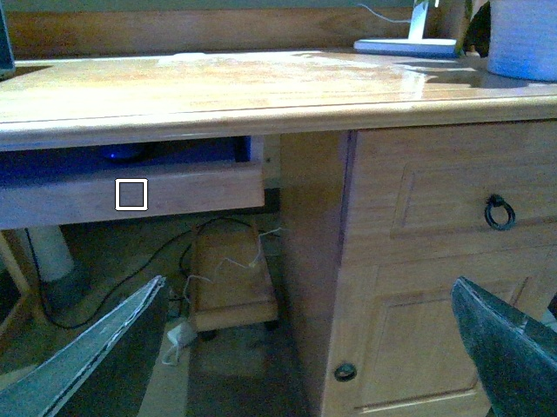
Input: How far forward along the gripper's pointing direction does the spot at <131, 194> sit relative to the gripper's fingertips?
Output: 228 mm
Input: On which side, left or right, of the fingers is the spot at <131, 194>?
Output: left
